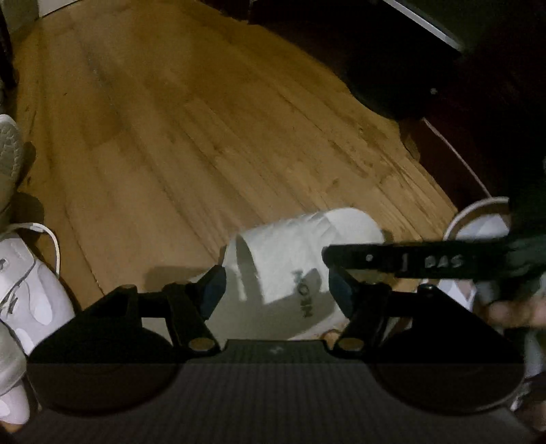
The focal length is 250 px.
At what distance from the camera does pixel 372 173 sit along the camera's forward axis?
39.4 cm

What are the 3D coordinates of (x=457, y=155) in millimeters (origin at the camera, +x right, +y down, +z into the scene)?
(330, -123, 363)

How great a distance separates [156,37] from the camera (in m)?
0.436

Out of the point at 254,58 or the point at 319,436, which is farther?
the point at 254,58

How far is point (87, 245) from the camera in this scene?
0.743 feet

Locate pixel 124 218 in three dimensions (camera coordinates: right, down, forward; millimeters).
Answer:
(-173, -5, 253)

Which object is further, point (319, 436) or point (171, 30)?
point (171, 30)

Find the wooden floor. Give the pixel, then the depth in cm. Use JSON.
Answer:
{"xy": [205, 137], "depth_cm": 33.5}

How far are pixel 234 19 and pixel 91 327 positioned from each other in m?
0.811

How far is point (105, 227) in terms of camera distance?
0.242 meters

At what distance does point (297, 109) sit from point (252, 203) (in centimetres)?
21.9

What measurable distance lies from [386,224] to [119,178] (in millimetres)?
376

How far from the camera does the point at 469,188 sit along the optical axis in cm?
37.9

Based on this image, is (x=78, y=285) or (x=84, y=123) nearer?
(x=78, y=285)

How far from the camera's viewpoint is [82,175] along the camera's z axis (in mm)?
257

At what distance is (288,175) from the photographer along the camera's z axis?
0.343 meters

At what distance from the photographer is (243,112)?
377mm

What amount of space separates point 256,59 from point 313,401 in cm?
58.2

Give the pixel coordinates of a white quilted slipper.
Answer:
[289,246]
